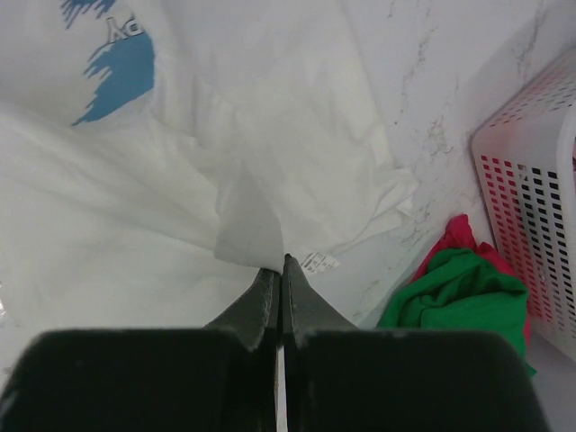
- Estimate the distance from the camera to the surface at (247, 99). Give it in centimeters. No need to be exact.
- 24 centimeters.
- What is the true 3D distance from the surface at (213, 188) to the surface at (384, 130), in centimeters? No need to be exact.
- 16 centimeters.
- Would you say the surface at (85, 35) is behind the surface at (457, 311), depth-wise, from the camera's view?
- No.
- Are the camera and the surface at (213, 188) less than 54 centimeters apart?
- Yes.
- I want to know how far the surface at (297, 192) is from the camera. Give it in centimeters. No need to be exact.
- 27 centimeters.
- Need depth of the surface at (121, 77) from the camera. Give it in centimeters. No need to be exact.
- 20 centimeters.
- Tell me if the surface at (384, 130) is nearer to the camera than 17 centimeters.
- No.
